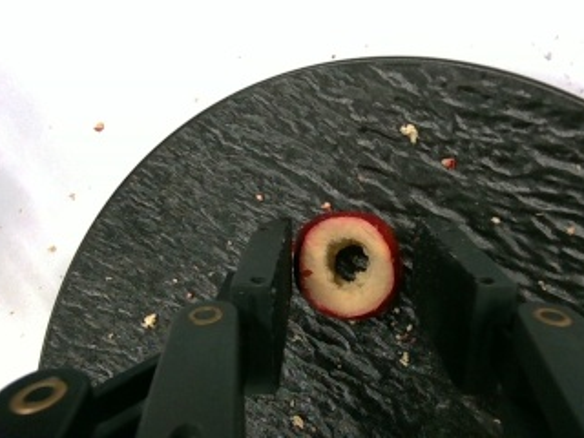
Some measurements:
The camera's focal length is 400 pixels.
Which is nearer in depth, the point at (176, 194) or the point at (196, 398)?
the point at (196, 398)

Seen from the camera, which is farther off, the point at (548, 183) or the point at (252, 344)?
the point at (548, 183)

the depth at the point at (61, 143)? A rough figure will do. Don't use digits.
one hundred eighty-three millimetres

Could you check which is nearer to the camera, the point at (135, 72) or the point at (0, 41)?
the point at (135, 72)

